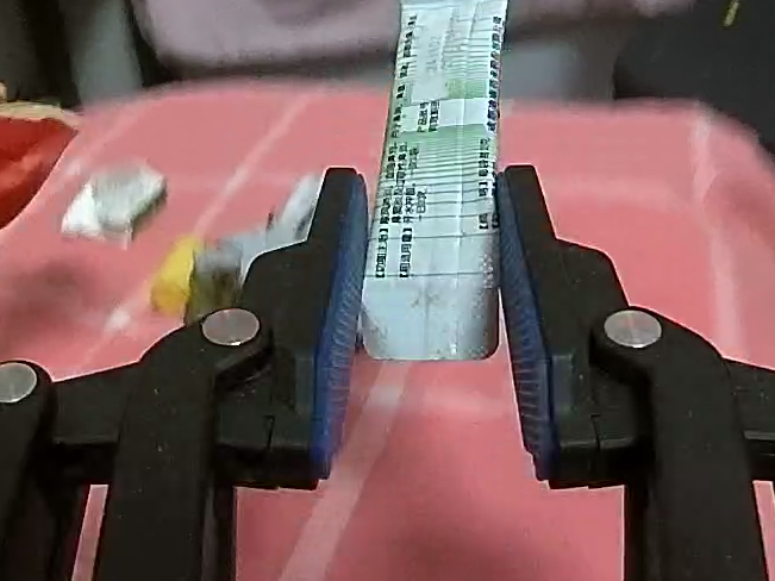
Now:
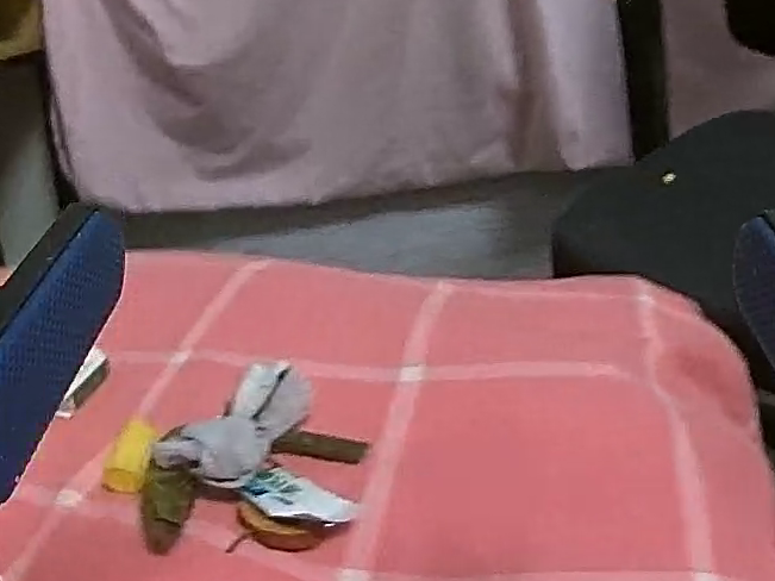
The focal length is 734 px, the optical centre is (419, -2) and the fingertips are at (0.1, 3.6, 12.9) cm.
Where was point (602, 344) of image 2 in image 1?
[653, 168]
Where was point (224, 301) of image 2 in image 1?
[279, 130]
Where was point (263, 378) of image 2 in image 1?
[307, 192]
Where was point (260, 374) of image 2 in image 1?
[304, 190]
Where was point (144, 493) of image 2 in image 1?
[187, 307]
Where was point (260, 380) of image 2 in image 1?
[304, 195]
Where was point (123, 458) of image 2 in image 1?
[169, 275]
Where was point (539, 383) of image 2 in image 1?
[586, 201]
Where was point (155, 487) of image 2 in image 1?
[197, 299]
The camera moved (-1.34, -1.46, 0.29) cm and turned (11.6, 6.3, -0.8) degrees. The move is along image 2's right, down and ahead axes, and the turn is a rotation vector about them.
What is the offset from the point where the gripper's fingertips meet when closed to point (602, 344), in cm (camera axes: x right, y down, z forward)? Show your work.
In image 1: (653, 168)
Lens distortion: too large to triangulate
Depth by eye ≈ 28.2 cm
Right of the camera ≈ 7.8 cm
Down from the camera ≈ 14.8 cm
Offset = (right, down, depth) - fingertips = (7.8, 14.8, 28.2) - (0.1, 3.6, 12.9) = (7.7, 11.2, 15.3) cm
Between the fingers? no
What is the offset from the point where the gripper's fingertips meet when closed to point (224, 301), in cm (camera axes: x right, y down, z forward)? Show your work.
In image 1: (279, 130)
Lens distortion: too large to triangulate
Depth by eye ≈ 33.8 cm
Right of the camera ≈ -9.8 cm
Down from the camera ≈ 15.3 cm
Offset = (right, down, depth) - fingertips = (-9.8, 15.3, 33.8) - (0.1, 3.6, 12.9) = (-9.9, 11.7, 20.9) cm
Between the fingers? no
